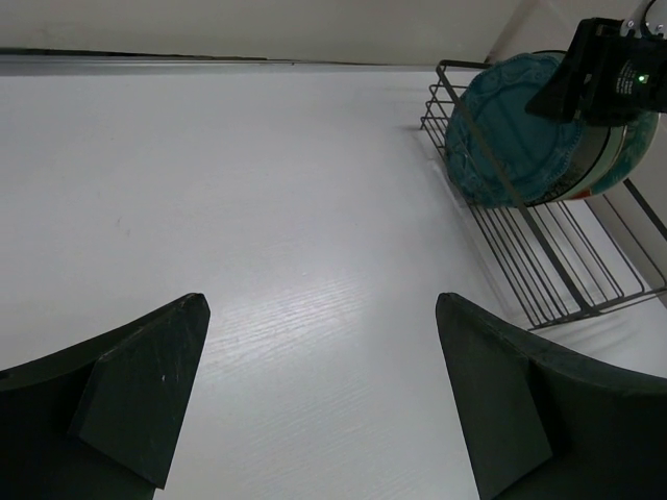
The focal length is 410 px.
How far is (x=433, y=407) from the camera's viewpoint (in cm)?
43.7

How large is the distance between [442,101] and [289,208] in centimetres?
37.4

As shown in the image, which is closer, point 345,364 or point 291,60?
point 345,364

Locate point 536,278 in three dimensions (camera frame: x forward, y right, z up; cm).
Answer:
(59.3, 29.2, -3.3)

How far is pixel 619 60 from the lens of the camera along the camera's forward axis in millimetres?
394

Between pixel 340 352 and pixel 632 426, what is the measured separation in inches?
15.39

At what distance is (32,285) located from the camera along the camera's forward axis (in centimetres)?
36.3

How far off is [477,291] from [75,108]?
54.3 centimetres

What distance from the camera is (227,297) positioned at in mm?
420

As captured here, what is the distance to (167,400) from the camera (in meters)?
0.114

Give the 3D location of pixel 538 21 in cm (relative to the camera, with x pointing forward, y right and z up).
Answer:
(79.7, 39.9, 46.4)

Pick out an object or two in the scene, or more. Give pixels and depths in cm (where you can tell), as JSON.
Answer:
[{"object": "rack", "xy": [564, 260]}, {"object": "teal plate", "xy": [517, 135], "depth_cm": 53.7}]

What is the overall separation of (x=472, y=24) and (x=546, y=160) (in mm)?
424

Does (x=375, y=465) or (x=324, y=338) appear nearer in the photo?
(x=375, y=465)

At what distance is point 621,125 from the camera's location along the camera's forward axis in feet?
1.502

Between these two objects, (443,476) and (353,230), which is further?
(353,230)

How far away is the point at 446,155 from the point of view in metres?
0.636

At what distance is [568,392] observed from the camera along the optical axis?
0.215ft
